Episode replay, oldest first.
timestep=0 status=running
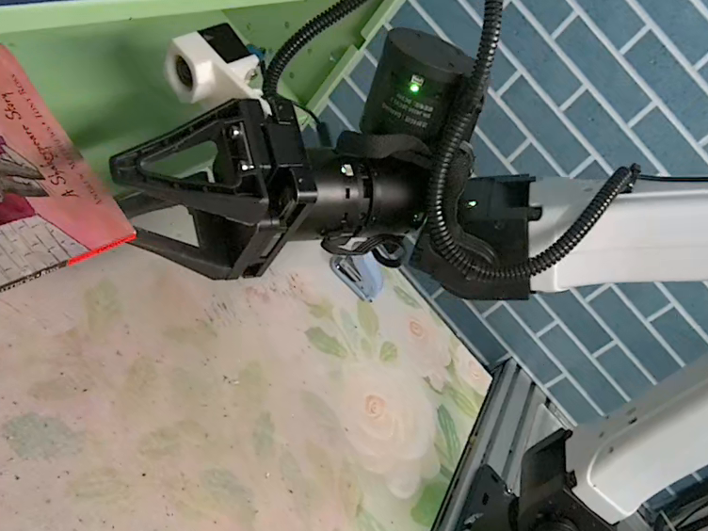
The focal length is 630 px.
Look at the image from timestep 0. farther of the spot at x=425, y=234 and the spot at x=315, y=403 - The spot at x=315, y=403.
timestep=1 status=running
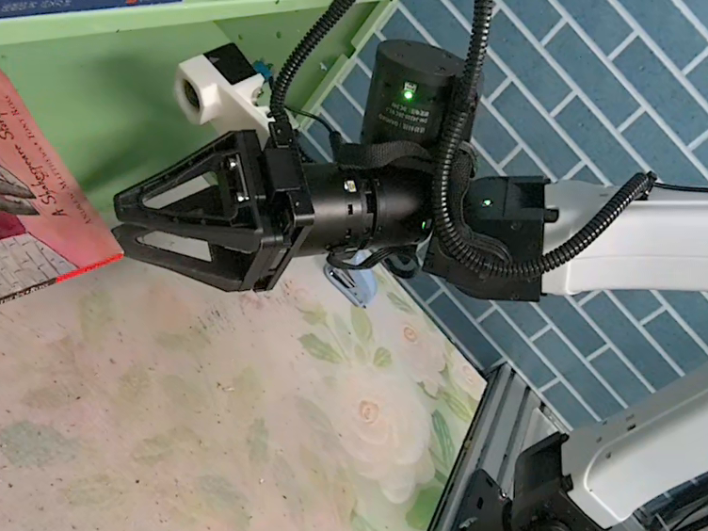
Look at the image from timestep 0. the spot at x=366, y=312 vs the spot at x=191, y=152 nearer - The spot at x=191, y=152.
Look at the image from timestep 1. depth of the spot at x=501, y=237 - 38.5 cm.
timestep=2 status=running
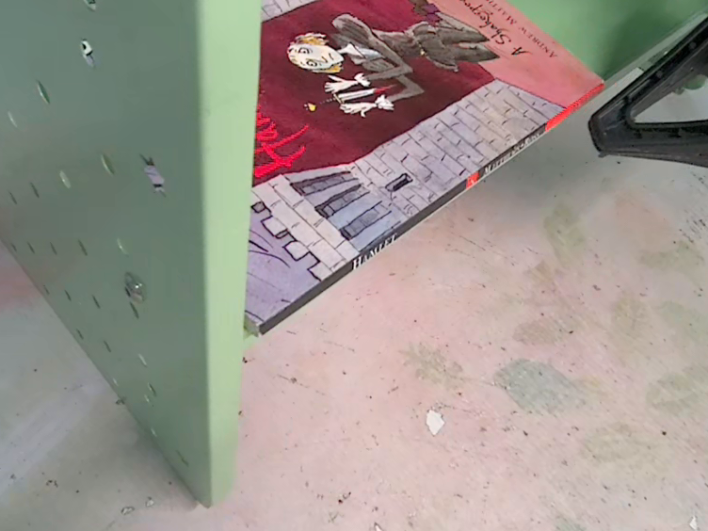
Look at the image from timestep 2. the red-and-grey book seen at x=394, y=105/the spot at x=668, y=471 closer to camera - The red-and-grey book seen at x=394, y=105.
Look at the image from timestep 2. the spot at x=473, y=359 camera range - 34.8 cm.
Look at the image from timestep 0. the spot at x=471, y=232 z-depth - 38.6 cm.
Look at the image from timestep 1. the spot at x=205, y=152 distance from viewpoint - 35.3 cm.
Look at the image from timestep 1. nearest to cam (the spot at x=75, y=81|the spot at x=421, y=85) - The spot at x=421, y=85.
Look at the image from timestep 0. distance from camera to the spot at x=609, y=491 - 47.6 cm.
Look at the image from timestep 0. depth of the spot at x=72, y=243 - 35.0 cm.
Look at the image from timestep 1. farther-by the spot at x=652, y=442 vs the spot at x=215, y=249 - 8.9 cm.
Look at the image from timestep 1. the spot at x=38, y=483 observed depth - 40.7 cm.
